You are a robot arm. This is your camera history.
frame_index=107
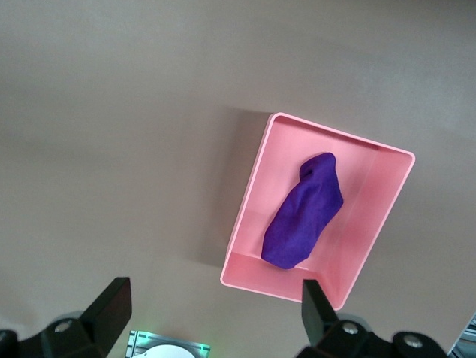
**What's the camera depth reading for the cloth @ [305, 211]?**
0.560 m

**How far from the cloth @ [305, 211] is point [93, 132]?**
0.426 m

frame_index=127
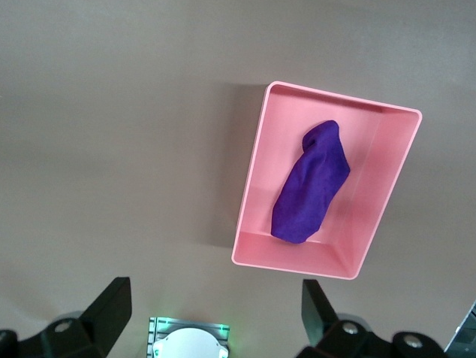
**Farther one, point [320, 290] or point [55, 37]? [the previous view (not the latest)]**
Point [55, 37]

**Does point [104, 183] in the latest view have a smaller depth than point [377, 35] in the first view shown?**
No

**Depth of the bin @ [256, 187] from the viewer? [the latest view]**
0.581 m

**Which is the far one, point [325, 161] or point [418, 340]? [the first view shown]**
Point [325, 161]

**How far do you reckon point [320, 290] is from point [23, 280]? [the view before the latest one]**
0.745 m

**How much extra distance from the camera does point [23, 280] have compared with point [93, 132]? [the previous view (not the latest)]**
0.103 m

